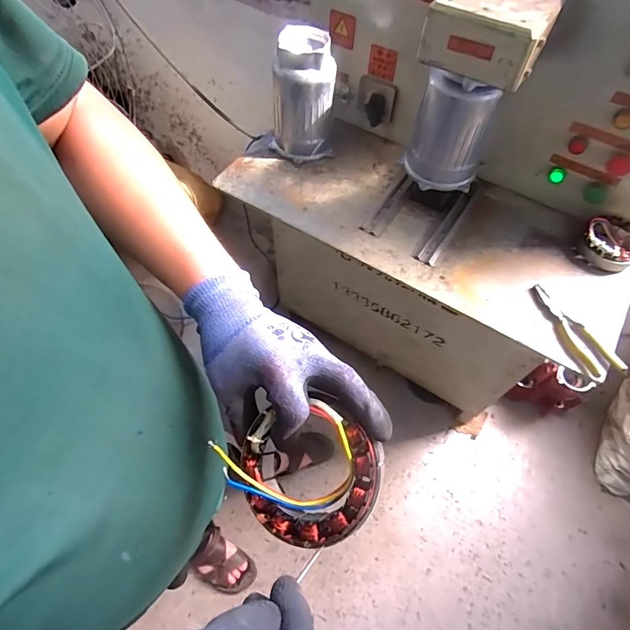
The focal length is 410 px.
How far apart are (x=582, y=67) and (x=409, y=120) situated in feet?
1.144

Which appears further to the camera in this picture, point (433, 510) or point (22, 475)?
point (433, 510)

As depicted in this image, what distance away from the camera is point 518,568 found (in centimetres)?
121.2

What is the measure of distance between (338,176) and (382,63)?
9.52 inches

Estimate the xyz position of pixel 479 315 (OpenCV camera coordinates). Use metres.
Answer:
(0.301, 0.002, 0.744)

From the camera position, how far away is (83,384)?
0.256m

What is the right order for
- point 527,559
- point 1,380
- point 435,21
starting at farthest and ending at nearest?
point 527,559
point 435,21
point 1,380

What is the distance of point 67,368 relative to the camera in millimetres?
245

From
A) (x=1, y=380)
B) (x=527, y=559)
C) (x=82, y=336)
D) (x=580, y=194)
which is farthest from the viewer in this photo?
(x=527, y=559)

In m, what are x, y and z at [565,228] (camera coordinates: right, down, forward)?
(0.523, -0.182, 0.847)

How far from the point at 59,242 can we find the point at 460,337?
0.982m

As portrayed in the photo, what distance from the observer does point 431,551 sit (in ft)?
4.038

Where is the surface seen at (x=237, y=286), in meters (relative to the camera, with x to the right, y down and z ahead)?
(-0.069, -0.026, 0.362)

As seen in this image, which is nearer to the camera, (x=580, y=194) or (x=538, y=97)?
(x=538, y=97)

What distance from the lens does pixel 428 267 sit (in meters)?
0.789

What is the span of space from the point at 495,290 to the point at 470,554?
912 mm

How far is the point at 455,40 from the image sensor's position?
0.571 meters

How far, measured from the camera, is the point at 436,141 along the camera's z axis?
2.381ft

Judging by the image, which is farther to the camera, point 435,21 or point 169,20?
point 169,20

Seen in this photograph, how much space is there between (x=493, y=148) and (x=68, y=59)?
2.586ft

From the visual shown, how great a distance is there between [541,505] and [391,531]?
495 millimetres

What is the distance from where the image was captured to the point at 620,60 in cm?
64.1

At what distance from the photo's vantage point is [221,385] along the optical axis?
0.343m
